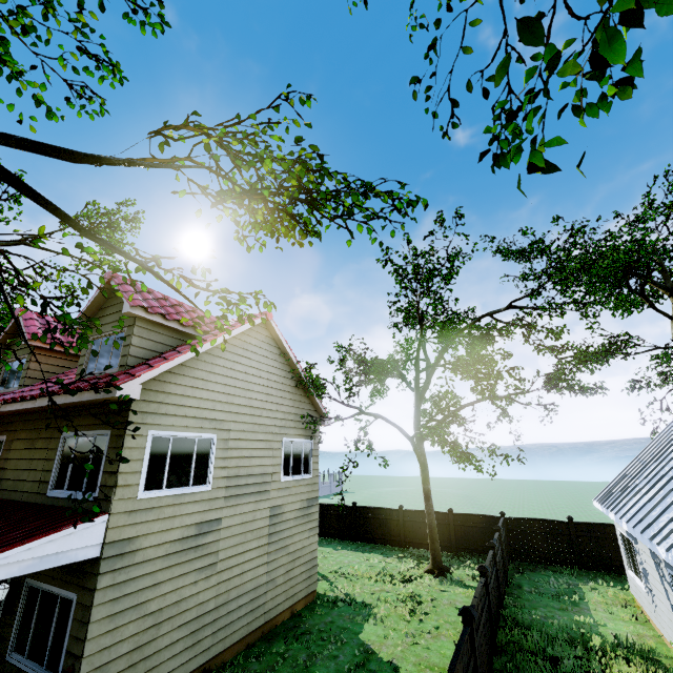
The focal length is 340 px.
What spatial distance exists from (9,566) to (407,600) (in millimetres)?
11504

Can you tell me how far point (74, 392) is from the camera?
5789 millimetres

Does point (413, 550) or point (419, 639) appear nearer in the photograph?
point (419, 639)

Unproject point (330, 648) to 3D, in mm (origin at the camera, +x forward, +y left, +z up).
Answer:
(8961, 154, -8303)

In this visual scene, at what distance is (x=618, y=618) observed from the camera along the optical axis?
34.3ft

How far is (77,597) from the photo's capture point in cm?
633

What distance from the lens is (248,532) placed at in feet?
31.8

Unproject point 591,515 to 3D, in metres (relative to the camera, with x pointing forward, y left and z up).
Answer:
(29.00, -21.98, -15.45)

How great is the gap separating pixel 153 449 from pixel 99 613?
2919 millimetres

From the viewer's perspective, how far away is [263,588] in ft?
32.3

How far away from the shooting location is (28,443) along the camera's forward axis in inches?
348

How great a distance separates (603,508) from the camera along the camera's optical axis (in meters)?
11.5

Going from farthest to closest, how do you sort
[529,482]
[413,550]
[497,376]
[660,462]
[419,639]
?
[529,482] > [413,550] > [497,376] > [660,462] > [419,639]

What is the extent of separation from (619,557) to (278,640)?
1464cm

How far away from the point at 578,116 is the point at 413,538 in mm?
19914

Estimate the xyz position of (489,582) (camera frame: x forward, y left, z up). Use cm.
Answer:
(938, -427, -685)

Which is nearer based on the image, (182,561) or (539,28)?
(539,28)

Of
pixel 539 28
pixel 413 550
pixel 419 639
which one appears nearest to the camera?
pixel 539 28

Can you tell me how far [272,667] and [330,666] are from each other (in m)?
1.41

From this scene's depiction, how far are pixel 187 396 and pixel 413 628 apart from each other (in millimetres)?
9440

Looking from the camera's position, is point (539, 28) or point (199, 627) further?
point (199, 627)

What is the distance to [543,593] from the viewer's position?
1209 centimetres

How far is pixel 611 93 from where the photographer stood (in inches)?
106
